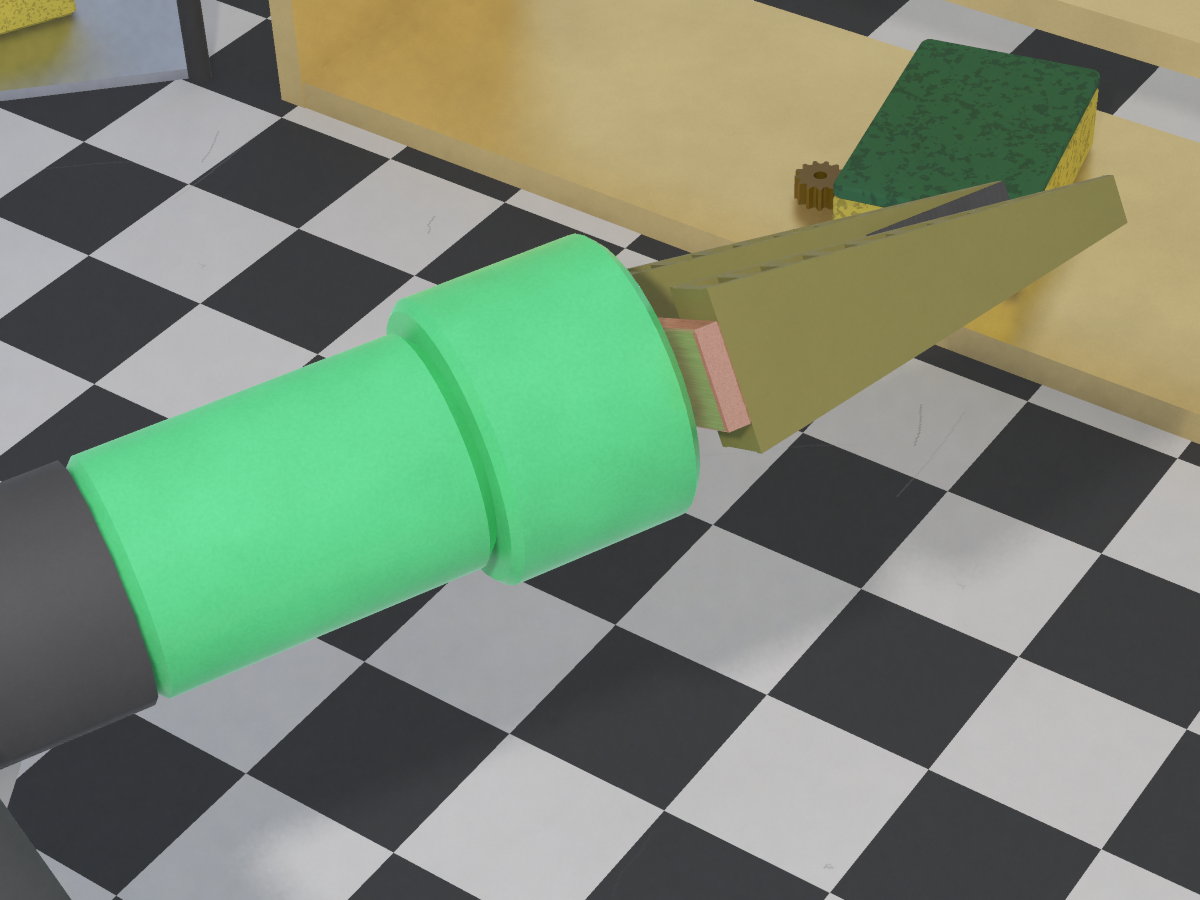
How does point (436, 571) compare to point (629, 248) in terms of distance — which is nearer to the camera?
point (436, 571)

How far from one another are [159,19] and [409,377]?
0.68 metres

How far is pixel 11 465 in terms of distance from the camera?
94.0 centimetres

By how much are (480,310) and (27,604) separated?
0.359 feet

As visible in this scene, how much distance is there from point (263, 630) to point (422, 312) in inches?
2.89

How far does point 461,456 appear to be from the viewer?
527 millimetres

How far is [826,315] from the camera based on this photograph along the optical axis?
21.13 inches

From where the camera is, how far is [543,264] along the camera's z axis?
1.788 ft

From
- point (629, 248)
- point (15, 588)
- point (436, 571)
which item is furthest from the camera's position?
point (629, 248)

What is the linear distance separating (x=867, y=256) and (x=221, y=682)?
37.7 centimetres

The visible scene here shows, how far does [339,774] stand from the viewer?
818 mm

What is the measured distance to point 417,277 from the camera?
102.0 centimetres

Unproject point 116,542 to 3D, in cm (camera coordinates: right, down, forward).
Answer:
(-9.5, 1.8, 50.7)

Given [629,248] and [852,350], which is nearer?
[852,350]

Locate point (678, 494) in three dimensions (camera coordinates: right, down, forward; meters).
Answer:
(0.017, 0.009, 0.548)

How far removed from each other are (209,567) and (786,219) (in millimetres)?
542

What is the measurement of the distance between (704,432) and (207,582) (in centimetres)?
44.6

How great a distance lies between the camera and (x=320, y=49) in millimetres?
1111

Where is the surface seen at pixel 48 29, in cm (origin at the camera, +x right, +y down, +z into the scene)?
(-24.8, -18.9, 116.5)

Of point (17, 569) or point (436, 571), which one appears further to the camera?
point (436, 571)

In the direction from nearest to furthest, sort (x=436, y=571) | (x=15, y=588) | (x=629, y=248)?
(x=15, y=588) < (x=436, y=571) < (x=629, y=248)

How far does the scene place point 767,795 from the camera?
0.81 meters

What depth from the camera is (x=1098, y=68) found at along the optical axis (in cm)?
112.0
